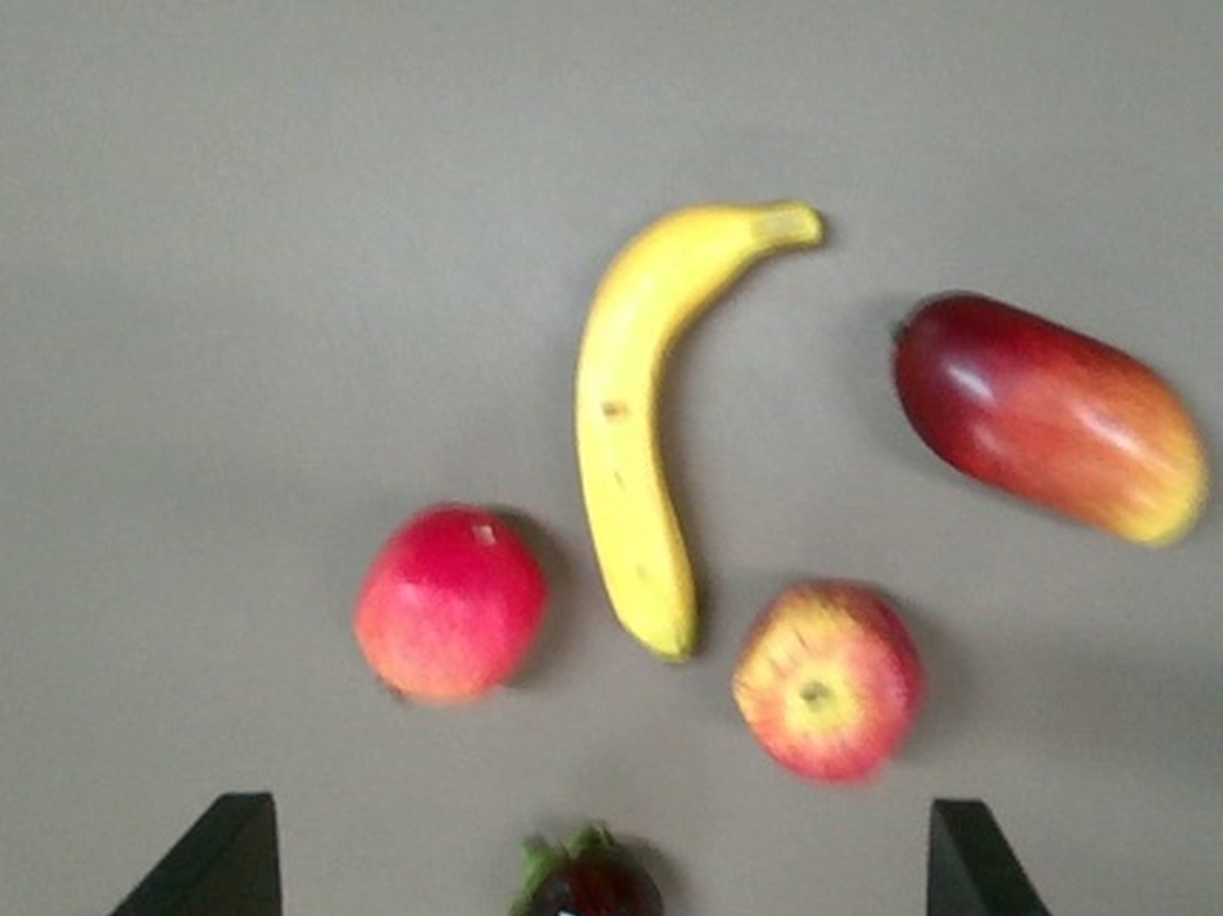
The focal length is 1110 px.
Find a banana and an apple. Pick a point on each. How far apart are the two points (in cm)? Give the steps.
Banana: pixel (698, 248), depth: about 42.9 cm
Apple: pixel (829, 684), depth: about 39.7 cm
Difference across the image: about 16.8 cm
Depth difference = 42.9 - 39.7 = 3.2 cm
Straight-line distance = sqrt(difference across the image^2 + depth difference^2) = sqrt(16.8^2 + 3.2^2) = 17.1 cm
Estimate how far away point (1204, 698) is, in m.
0.426
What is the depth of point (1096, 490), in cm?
38.6
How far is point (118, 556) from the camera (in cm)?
54.4
